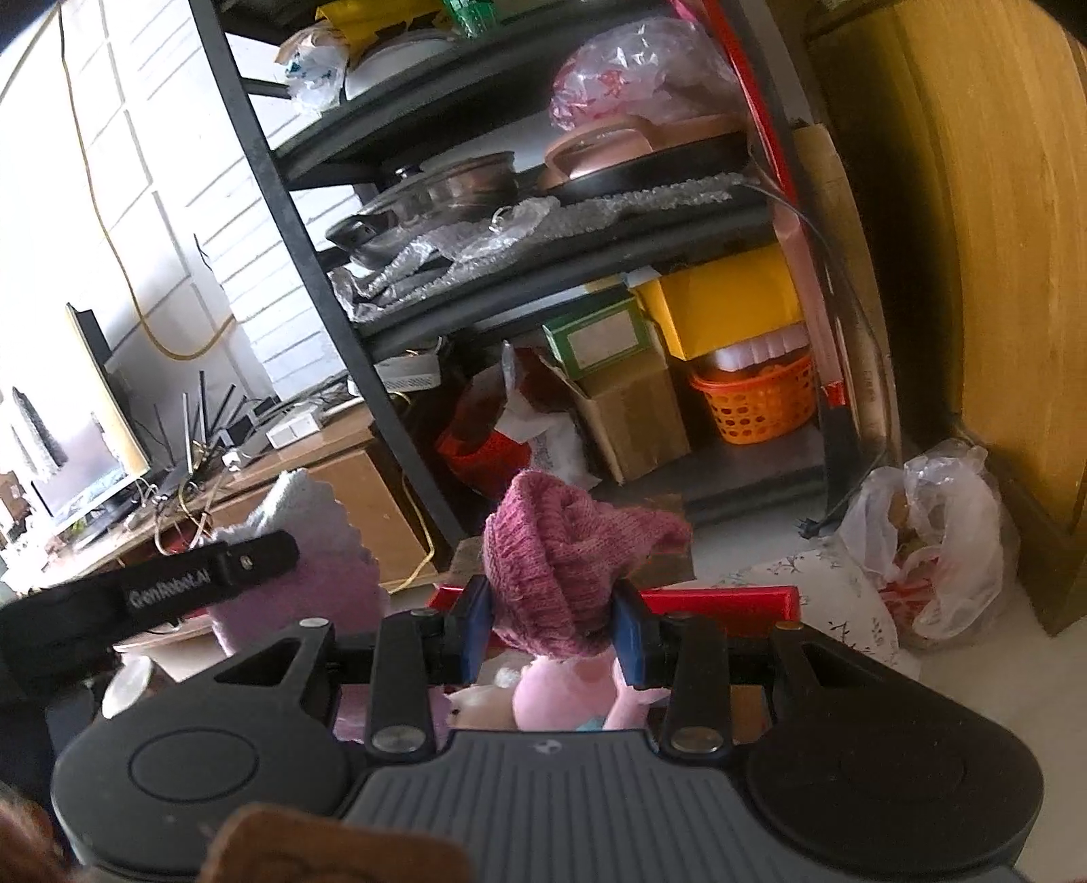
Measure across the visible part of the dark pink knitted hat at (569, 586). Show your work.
Actual size ≈ 4.3 cm
Opposite edges: (547, 656), (597, 502)
Apparent size = √((597 − 547)² + (656 − 502)²) = 162 px
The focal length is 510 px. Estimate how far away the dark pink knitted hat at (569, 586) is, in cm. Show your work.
Distance from the camera = focal length × actual size ÷ apparent size = 510 × 4.3 ÷ 162 = 13.5 cm
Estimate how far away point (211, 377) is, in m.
1.028
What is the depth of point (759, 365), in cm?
68.7
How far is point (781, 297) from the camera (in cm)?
58.0
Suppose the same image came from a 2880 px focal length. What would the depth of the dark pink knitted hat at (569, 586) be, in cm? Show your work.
Distance from the camera = focal length × actual size ÷ apparent size = 2880 × 4.3 ÷ 162 = 76.4 cm
